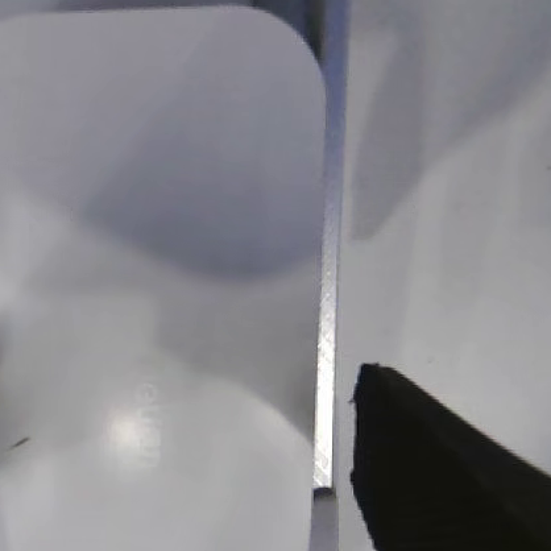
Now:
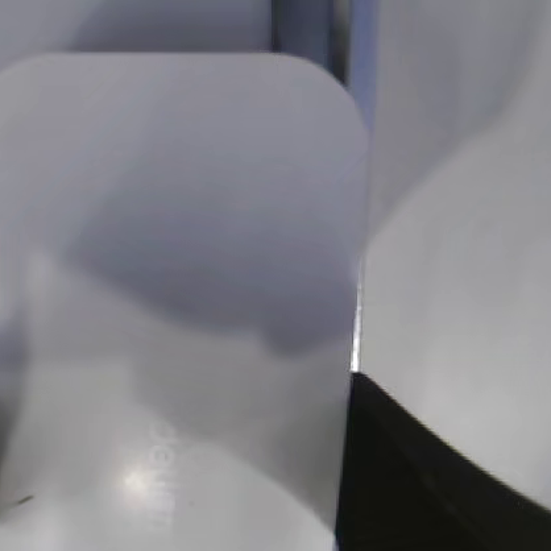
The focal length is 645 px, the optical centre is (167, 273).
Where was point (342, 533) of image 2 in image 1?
on the gripper
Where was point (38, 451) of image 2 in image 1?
[16, 412]
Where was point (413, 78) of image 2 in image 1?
[389, 49]
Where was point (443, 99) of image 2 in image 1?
[419, 70]
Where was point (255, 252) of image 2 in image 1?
[231, 206]
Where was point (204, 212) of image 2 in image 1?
[181, 166]
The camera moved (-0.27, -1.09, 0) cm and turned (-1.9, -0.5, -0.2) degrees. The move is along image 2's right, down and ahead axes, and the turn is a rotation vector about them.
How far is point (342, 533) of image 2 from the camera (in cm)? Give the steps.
Match in image 1: it moves with the camera, so can't triangulate
Depth by eye ≈ 10.7 cm
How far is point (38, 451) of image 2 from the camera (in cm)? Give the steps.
Match in image 1: (16, 412)
Lens distortion: small
With the camera's turn undone = (16, 412) rotated by (1.9, 0.5, 0.2) degrees = (22, 389)
Parallax in y = 389 - 451 = -62 px
Pixels from centre = 389 - 273 = 116 px
Depth = (focal length × move down - pixels from centre × move ahead) / parallax = (645 × (-1.09) - 116 × 0) / (-62) = (-703.05 - 0) / (-62) = -703.05 / (-62) = 11.3 cm
